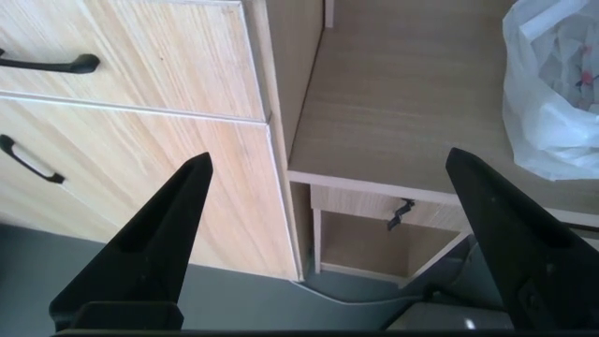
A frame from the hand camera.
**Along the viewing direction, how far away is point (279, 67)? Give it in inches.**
12.0 inches

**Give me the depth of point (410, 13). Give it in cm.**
61.5 centimetres

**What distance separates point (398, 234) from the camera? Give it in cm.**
100.0 centimetres

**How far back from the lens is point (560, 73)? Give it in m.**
0.504 metres

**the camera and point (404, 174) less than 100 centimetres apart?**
Yes

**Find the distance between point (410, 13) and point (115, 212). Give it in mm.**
760 millimetres

